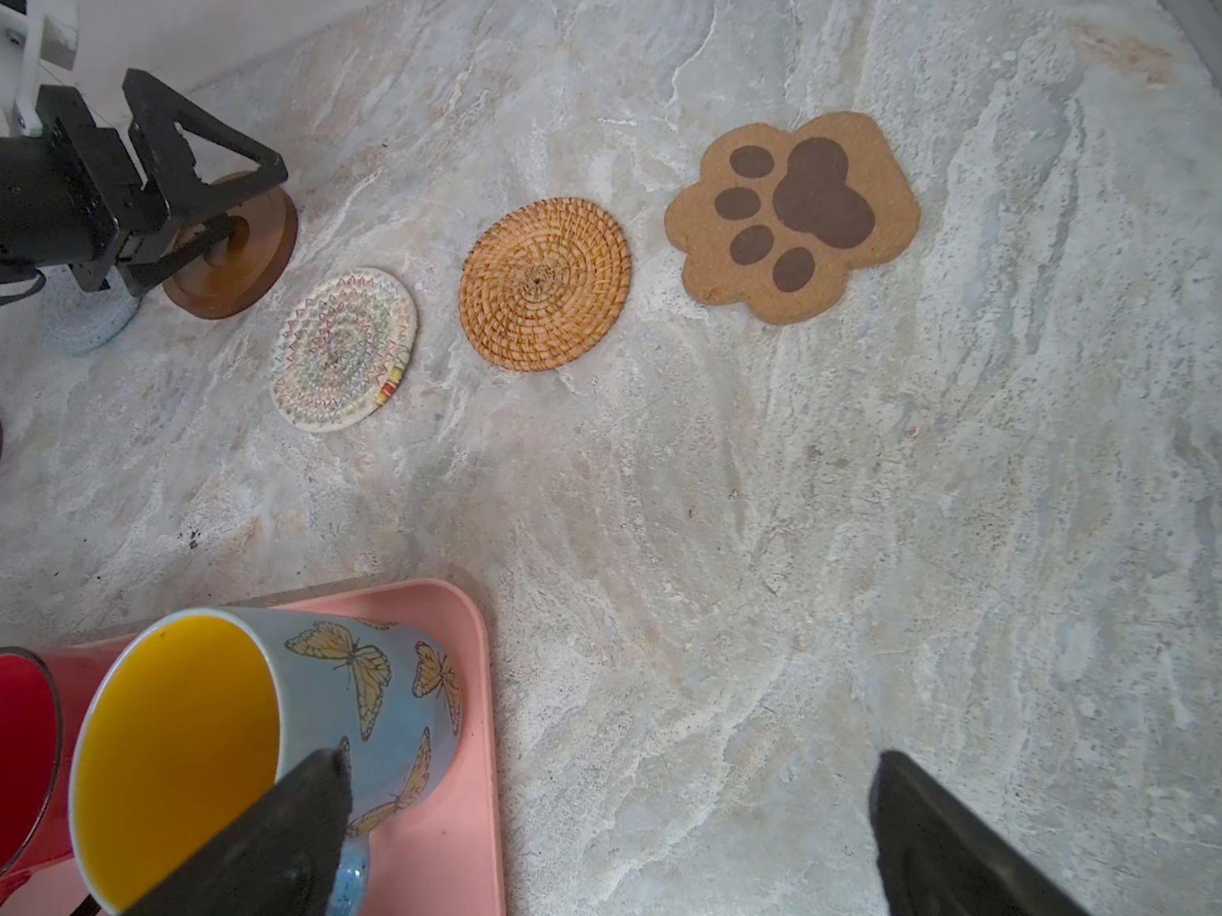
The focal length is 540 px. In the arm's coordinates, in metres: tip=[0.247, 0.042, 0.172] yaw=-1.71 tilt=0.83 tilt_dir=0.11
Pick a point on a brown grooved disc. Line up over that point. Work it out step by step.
Brown grooved disc: at (231, 246)
Spot straight below the gripper: (685, 714)
Error right in the picture: about -0.306 m
Error up in the picture: about 0.293 m
Picture right, in the arm's axes = (cos(yaw), sin(yaw)) = (cos(-1.71), sin(-1.71)) = (-0.139, -0.990)
Picture up, in the arm's axes = (-sin(yaw), cos(yaw)) = (0.990, -0.139)
Move = error right * picture right + error up * picture up = -0.306 * (-0.139, -0.990) + 0.293 * (0.990, -0.139) = (0.333, 0.262) m
New position = tip + move = (0.247, 0.042) + (0.333, 0.262) = (0.580, 0.304) m
Length of the move = sqrt(0.333^2 + 0.262^2) = 0.424 m
Lined up already (within 0.02 m)? 0.424 >= 0.02, so no
